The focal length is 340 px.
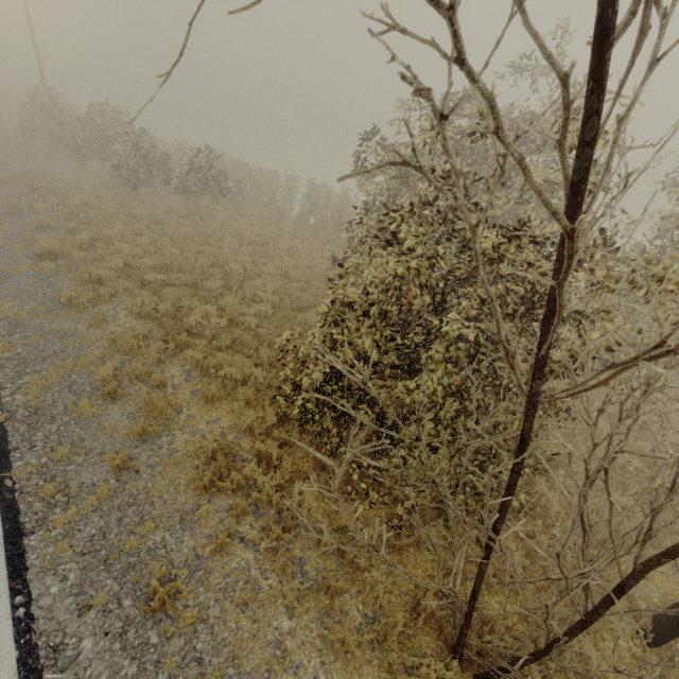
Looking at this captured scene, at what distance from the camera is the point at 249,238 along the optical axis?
15.1 meters

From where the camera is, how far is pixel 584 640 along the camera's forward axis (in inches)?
185

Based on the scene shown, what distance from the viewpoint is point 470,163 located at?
8.84 metres

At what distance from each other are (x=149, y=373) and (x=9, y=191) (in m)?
15.9

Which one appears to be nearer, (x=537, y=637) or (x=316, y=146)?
(x=537, y=637)

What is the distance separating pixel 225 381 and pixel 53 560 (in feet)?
14.0

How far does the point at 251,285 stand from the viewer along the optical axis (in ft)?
36.9

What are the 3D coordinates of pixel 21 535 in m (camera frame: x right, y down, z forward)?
(-4.53, 2.79, 4.84)

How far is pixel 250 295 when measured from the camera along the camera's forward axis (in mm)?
10805

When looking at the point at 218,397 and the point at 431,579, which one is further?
the point at 218,397

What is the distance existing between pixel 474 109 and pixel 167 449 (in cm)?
1061

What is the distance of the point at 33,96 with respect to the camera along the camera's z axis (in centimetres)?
2400

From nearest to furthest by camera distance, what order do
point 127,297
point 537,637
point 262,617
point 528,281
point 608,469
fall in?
point 608,469 < point 528,281 < point 262,617 < point 537,637 < point 127,297

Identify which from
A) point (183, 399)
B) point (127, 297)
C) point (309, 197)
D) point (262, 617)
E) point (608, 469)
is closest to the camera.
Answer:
point (608, 469)

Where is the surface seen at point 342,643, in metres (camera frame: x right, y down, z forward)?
(0.03, 3.96, 4.43)

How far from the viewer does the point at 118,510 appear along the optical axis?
533 cm

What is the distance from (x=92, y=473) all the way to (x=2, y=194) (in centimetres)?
1717

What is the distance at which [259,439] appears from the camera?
676 centimetres

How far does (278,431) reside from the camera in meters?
7.23

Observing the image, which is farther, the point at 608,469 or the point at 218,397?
the point at 218,397

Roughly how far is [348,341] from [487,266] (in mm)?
1881

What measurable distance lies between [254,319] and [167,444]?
4136mm
